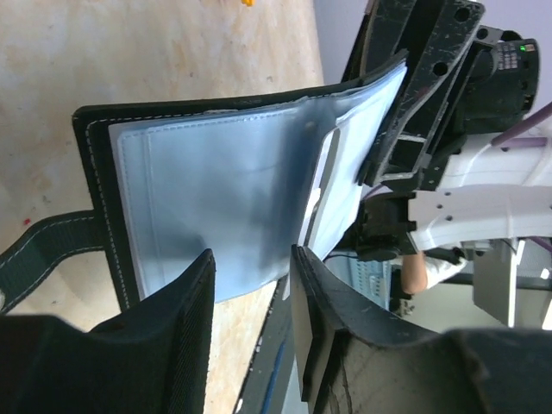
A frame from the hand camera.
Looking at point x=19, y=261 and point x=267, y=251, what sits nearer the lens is point x=19, y=261.
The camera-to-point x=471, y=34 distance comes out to 207 millimetres.
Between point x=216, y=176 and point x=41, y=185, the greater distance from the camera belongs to point x=41, y=185.
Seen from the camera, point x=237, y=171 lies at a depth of 127 millimetres.
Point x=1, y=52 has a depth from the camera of 135 millimetres.
